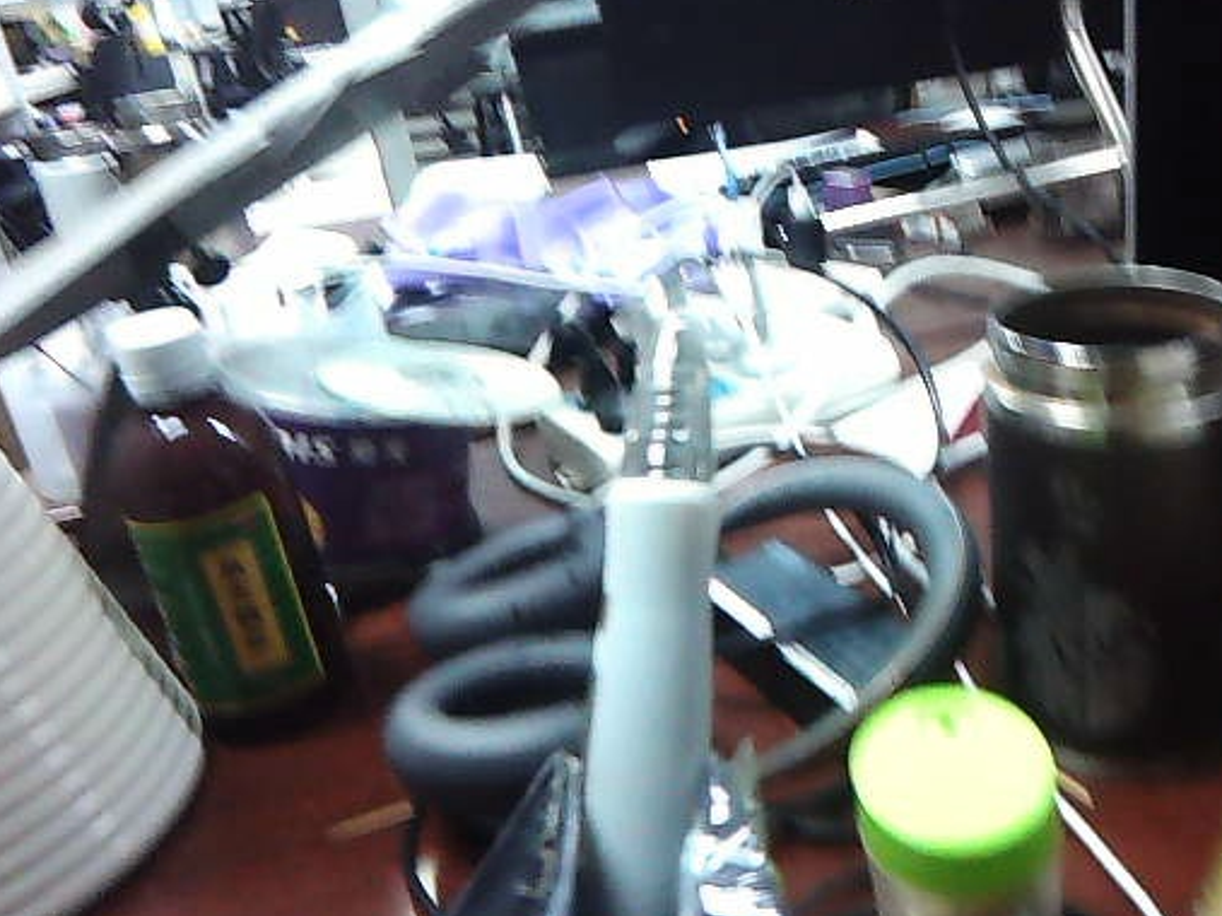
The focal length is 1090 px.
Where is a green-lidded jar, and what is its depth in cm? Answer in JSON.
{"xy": [960, 818], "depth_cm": 26.2}
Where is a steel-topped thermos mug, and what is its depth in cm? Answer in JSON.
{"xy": [1117, 502], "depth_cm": 32.9}
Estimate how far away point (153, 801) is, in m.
0.401
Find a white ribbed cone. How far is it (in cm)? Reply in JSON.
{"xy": [44, 719], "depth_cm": 37.5}
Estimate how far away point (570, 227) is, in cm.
88.8
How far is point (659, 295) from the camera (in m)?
0.632
